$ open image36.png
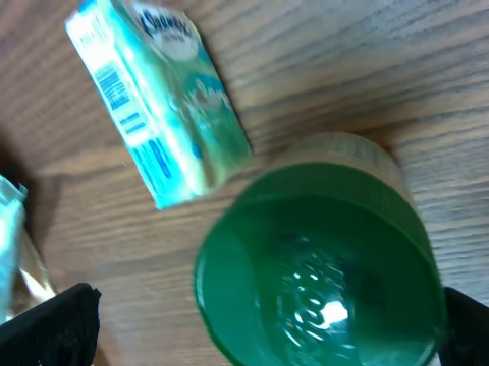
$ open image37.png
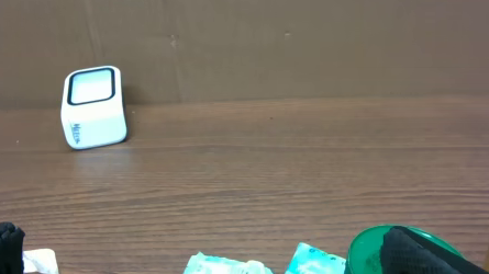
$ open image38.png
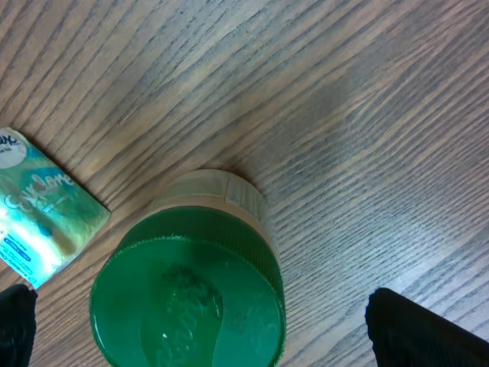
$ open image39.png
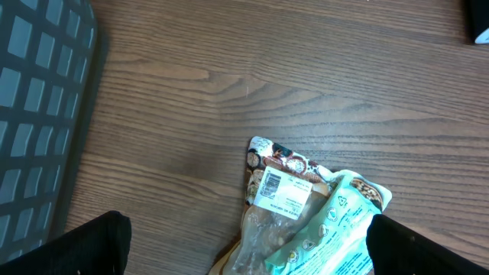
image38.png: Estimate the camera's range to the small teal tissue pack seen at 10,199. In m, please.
0.135 m.
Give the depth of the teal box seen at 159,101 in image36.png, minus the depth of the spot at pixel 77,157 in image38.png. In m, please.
-0.058 m.
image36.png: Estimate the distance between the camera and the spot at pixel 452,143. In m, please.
0.135 m.
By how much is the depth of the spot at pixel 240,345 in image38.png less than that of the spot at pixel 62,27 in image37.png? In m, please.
0.492 m.
